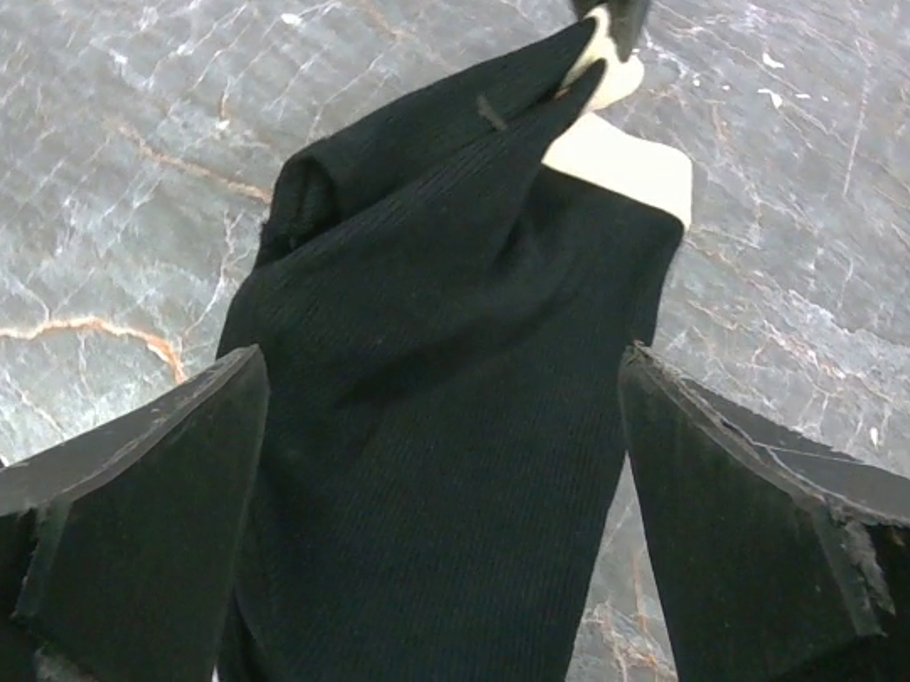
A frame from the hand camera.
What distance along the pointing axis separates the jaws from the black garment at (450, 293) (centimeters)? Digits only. 5.2
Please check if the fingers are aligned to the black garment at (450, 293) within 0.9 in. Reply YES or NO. NO
